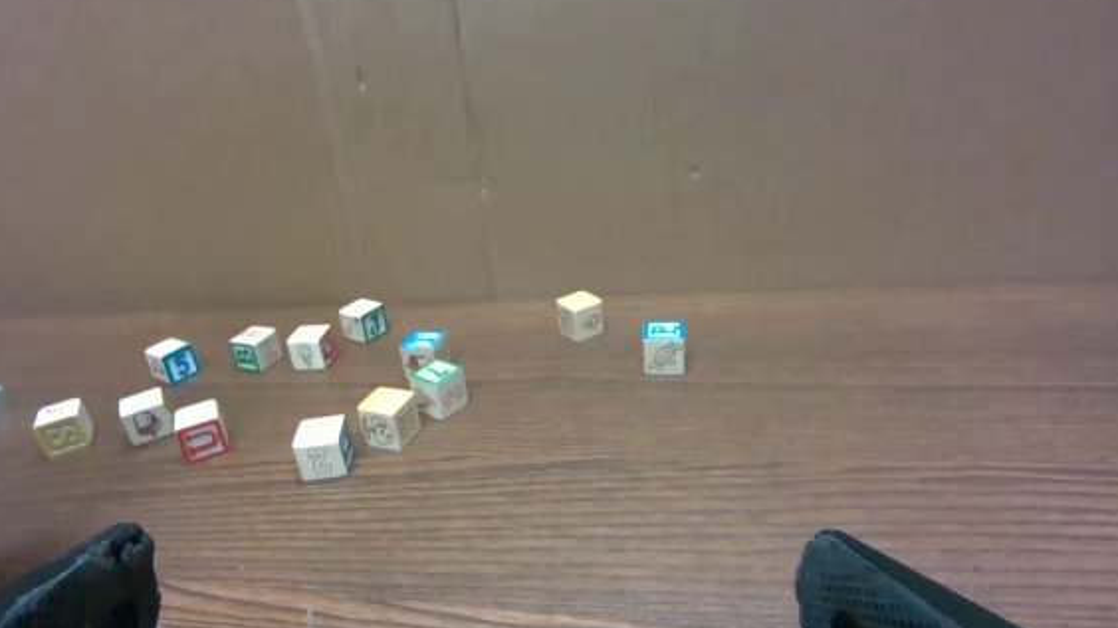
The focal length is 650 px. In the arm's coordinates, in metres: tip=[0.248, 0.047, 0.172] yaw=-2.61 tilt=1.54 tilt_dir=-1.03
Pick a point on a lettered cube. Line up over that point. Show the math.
Lettered cube: at (389, 409)
Where the gripper would land: below the picture
Gap right in the picture ≈ -0.093 m
Gap up in the picture ≈ 0.295 m
Picture right, in the arm's axes = (cos(yaw), sin(yaw)) = (cos(-2.61), sin(-2.61)) = (-0.862, -0.507)
Picture up, in the arm's axes = (-sin(yaw), cos(yaw)) = (0.507, -0.862)
Move = gap right × picture right + gap up × picture up = -0.093 × (-0.862, -0.507) + 0.295 × (0.507, -0.862) = (0.230, -0.207) m
Goal = tip + move = (0.248, 0.047) + (0.230, -0.207) = (0.478, -0.160) m
Distance to move = √(0.230² + (-0.207)²) = 0.309 m
Lined up before the move (within 0.02 m)? 0.309 ≥ 0.02, so no
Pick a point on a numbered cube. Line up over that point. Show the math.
Numbered cube: at (324, 438)
Where the gripper would land: below the picture
Gap right in the picture ≈ -0.132 m
Gap up in the picture ≈ 0.268 m
Picture right, in the arm's axes = (cos(yaw), sin(yaw)) = (cos(-2.61), sin(-2.61)) = (-0.862, -0.507)
Picture up, in the arm's axes = (-sin(yaw), cos(yaw)) = (0.507, -0.862)
Move = gap right × picture right + gap up × picture up = -0.132 × (-0.862, -0.507) + 0.268 × (0.507, -0.862) = (0.250, -0.164) m
Goal = tip + move = (0.248, 0.047) + (0.250, -0.164) = (0.498, -0.117) m
Distance to move = √(0.250² + (-0.164)²) = 0.299 m
Lined up before the move (within 0.02 m)? 0.299 ≥ 0.02, so no
